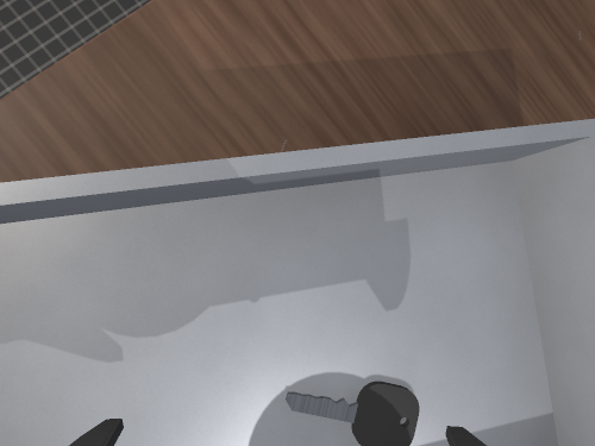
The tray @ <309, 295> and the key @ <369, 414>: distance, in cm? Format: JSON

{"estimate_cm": 5.3}

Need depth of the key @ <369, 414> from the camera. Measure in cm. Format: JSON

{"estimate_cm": 15.3}

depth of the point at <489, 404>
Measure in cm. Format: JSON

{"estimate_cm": 16.4}

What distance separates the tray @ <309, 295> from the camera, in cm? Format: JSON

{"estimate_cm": 15.5}

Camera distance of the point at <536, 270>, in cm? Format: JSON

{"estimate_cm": 16.7}

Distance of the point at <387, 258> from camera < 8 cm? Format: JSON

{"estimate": false}

